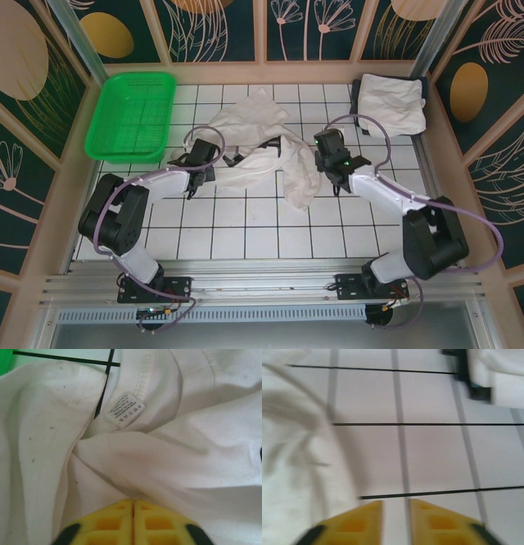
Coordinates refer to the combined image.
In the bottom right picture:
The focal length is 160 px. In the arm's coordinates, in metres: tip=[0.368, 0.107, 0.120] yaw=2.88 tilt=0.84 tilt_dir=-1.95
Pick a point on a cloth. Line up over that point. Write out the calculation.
Cloth: at (290, 472)
Spot straight below the gripper: (384, 509)
Gap right in the image ~ -0.114 m
Gap up in the image ~ 0.043 m
Image right, in the arm's axes = (cos(yaw), sin(yaw)) = (cos(2.88), sin(2.88)) = (-0.966, 0.259)
Image up, in the arm's axes = (-sin(yaw), cos(yaw)) = (-0.259, -0.966)
Move = gap right * image right + gap up * image up = -0.114 * (-0.966, 0.259) + 0.043 * (-0.259, -0.966) = (0.099, -0.071) m
Target = tip + move = (0.368, 0.107) + (0.099, -0.071) = (0.467, 0.036) m
Length of the move = sqrt(0.099**2 + (-0.071)**2) = 0.122 m
Lined up already (within 0.02 m)? 0.122 >= 0.02, so no
